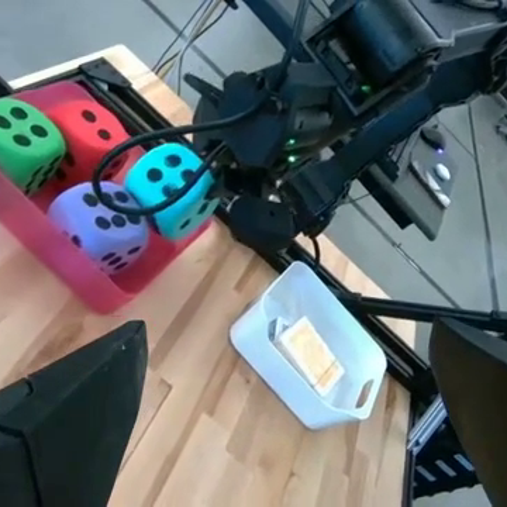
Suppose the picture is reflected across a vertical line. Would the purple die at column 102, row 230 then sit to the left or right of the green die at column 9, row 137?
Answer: Left.
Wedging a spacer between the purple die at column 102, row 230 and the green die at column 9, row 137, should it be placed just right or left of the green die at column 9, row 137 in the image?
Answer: Right.
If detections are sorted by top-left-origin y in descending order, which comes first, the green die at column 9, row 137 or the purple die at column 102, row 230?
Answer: The purple die.
